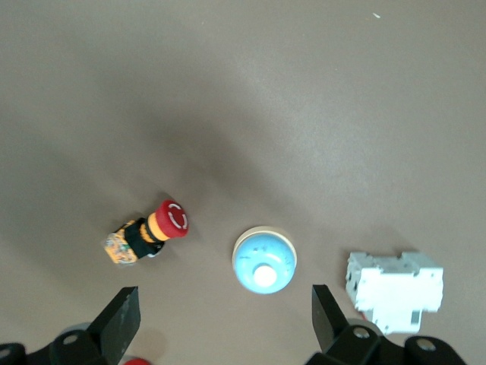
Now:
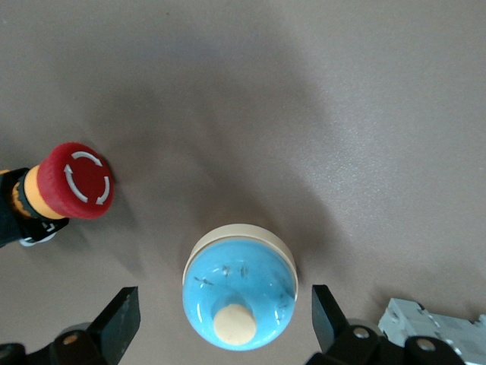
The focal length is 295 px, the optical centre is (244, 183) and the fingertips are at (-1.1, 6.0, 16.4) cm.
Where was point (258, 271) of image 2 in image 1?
[273, 248]
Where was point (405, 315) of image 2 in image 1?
[359, 262]
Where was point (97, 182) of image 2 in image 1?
[180, 217]
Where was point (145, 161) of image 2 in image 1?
[201, 202]
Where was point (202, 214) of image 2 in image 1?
[236, 225]
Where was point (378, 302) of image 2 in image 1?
[343, 255]
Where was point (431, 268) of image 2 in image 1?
[367, 230]
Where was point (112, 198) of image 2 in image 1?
[188, 225]
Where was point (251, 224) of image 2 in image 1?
[264, 225]
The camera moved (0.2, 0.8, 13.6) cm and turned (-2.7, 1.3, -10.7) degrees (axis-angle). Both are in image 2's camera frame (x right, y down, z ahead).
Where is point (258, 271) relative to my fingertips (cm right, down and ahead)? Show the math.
Match in image 1: (273, 248)
Lens distortion: small
Corrected for the turn = (273, 248) rotated by (2.7, -1.3, 10.7) degrees = (255, 237)
Shift in y = 237 - 271 = -34 px
Pixels from centre = 237 - 183 = 54 px
Depth = (focal length * move down - pixels from centre * move ahead) / shift = (295 * 0.8 - 54 * 13.6) / (-34) = (236 - 734.4) / (-34) = -498.4 / (-34) = 14.7 cm
Right of the camera = (x - centre x) * depth / focal length = (258 - 244) * 14.7 / 295 = 0.7 cm
Down from the camera = (y - centre y) * depth / focal length = (271 - 183) * 14.7 / 295 = 4.4 cm
Offset = (right, down, depth) - fingertips = (0.7, 4.4, 14.7) - (-1.1, 6.0, 16.4) = (1.8, -1.6, -1.7) cm
If I closed now, would that point be between the fingertips? maybe
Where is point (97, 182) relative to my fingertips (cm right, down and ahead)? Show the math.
Match in image 1: (180, 217)
Lens distortion: small
Corrected for the turn = (180, 217) rotated by (2.7, -1.3, 10.7) degrees = (169, 190)
Shift in x = 169 - 97 = 72 px
Pixels from centre = 169 - 244 = -75 px
Depth = (focal length * move right - pixels from centre * move ahead) / shift = (295 * 0.2 - (-75) * 13.6) / 72 = (59 - (-1020)) / 72 = 1079 / 72 = 15.0 cm
Right of the camera = (x - centre x) * depth / focal length = (97 - 244) * 15.0 / 295 = -7.5 cm
Down from the camera = (y - centre y) * depth / focal length = (182 - 183) * 15.0 / 295 = -0.1 cm
Offset = (right, down, depth) - fingertips = (-7.5, -0.1, 15.0) - (-1.1, 6.0, 16.4) = (-6.4, -6.1, -1.4) cm
If I closed now, would that point be between the fingertips? no
